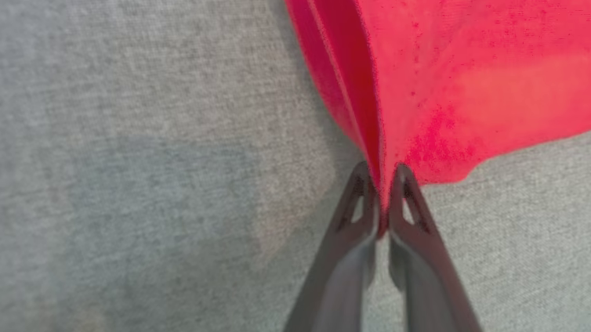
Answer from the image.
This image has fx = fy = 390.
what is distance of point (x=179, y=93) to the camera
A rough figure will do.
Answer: 4 in
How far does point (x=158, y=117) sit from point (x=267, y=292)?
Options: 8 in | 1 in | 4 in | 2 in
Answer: 2 in
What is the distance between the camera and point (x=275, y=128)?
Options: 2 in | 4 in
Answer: 4 in
